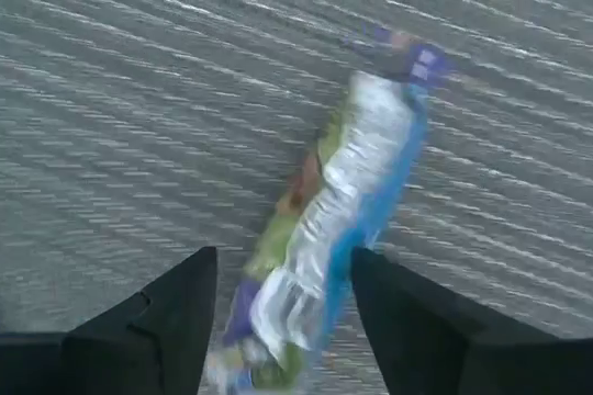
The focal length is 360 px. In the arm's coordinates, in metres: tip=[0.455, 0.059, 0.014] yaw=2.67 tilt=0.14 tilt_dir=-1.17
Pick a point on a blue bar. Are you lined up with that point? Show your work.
Blue bar: pixel (340, 229)
Where the gripper would land: (286, 260)
Error right in the picture ≈ 0.016 m
Error up in the picture ≈ 0.010 m
Picture right, in the arm's axes = (cos(yaw), sin(yaw)) = (cos(2.67), sin(2.67)) = (-0.891, 0.454)
Picture up, in the arm's axes = (-sin(yaw), cos(yaw)) = (-0.454, -0.891)
Move = error right * picture right + error up * picture up = 0.016 * (-0.891, 0.454) + 0.010 * (-0.454, -0.891) = (-0.019, -0.002) m
New position = tip + move = (0.455, 0.059) + (-0.019, -0.002) = (0.436, 0.057) m
Distance to move = sqrt((-0.019)^2 + (-0.002)^2) = 0.019 m
Lined up (within 0.02 m)? 0.019 < 0.02, so yes
